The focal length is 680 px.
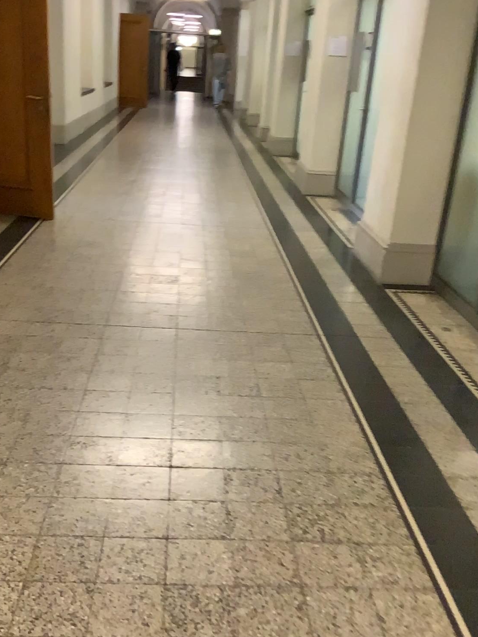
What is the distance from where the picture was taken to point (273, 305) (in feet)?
14.1

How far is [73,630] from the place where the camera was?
1778mm

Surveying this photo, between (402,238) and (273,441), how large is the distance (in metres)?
2.59

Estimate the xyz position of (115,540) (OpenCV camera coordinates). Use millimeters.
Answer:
(-388, 698, 2128)

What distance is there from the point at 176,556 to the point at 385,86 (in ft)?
13.0

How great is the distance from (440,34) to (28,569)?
4056 millimetres

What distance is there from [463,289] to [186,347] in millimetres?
1942

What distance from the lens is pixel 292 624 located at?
186 centimetres

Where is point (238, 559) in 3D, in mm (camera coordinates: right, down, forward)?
(-3, 744, 2093)

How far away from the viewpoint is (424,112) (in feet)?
15.1

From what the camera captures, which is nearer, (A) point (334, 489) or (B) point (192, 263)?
(A) point (334, 489)

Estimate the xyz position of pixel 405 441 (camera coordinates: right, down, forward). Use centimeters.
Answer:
(69, 51, 284)

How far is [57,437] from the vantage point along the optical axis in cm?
267

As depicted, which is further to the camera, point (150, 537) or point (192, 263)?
point (192, 263)

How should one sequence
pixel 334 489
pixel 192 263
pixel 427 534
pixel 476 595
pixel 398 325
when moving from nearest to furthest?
pixel 476 595 → pixel 427 534 → pixel 334 489 → pixel 398 325 → pixel 192 263

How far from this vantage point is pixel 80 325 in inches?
148

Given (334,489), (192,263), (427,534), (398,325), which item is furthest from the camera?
(192,263)

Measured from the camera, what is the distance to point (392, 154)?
4823 mm

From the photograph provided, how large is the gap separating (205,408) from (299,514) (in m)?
0.79

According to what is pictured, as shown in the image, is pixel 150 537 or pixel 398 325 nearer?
pixel 150 537

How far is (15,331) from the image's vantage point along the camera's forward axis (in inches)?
142

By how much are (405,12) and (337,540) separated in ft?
12.4

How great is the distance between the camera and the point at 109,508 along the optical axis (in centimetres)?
228
